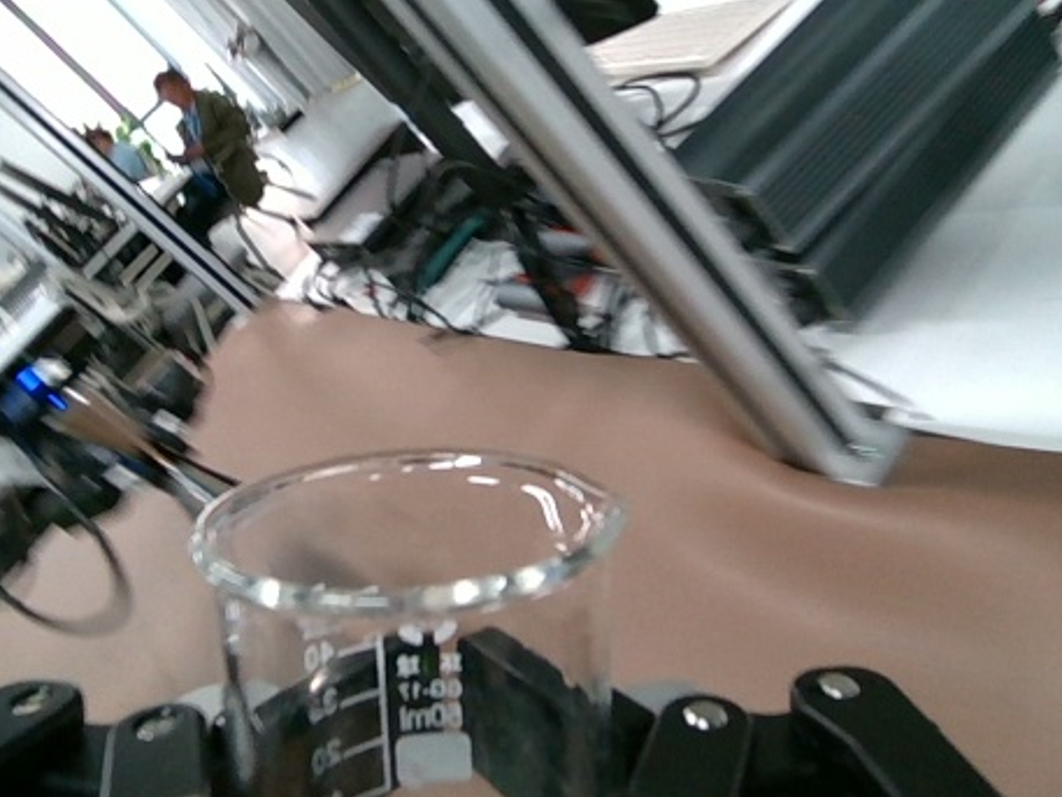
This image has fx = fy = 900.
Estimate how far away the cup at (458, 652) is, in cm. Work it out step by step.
Physical size ~ 4.6 cm
Opposite edges: (226, 652), (607, 652)
Size in the image = 607 - 226 = 381 px
Depth = focal length * physical size / size in the image = 900 * 4.6 / 381 = 10.9 cm
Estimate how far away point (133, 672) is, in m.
0.843
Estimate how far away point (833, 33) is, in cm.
57.1
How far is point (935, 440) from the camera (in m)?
0.445
